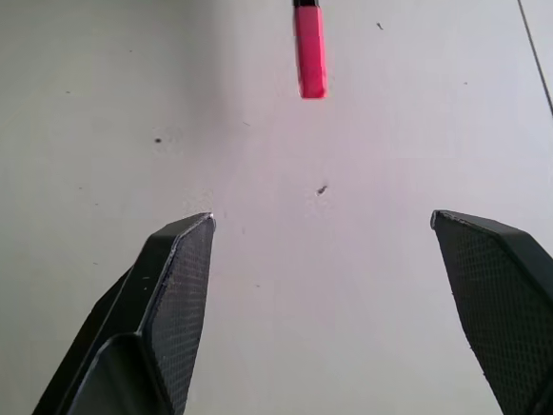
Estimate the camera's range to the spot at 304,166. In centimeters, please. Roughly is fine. Approximately 17 cm.
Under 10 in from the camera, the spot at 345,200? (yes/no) yes
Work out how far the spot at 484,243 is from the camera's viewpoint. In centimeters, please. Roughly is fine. I'd estimate 8 cm.
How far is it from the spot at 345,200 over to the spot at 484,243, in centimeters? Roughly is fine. Somewhere around 10 cm.
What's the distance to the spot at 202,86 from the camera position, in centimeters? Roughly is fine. The camera is 17 cm from the spot at 202,86.
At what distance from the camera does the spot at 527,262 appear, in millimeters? The depth is 68 mm.
